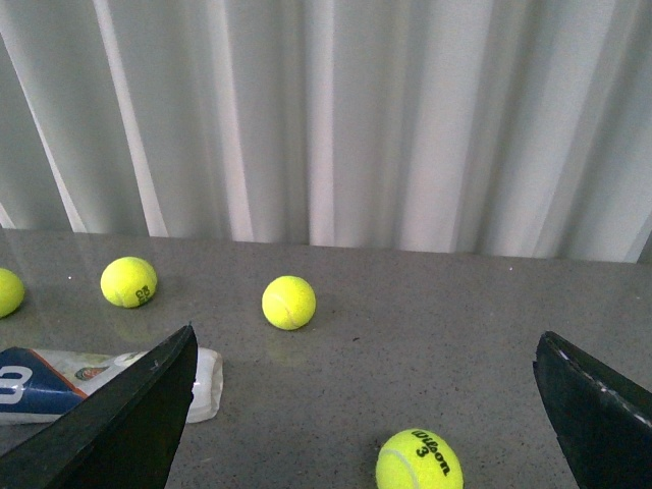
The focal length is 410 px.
From the camera's point of view, is the can at [42, 382] more than 20 inches away? Write 1 for yes and 0 for no.
0

the camera and the surface at [447, 449] more than 10 inches apart? Write 1 for yes and 0 for no.
1

Judge whether the surface at [396, 23] lies more than 30 inches away from the camera. Write 1 for yes and 0 for no.
0

I'm trying to figure out if the surface at [627, 389] or the surface at [438, 257] is closer to the camera. Which?
The surface at [627, 389]

how far away is the surface at [397, 291] from the camera in this shot
23.6 inches

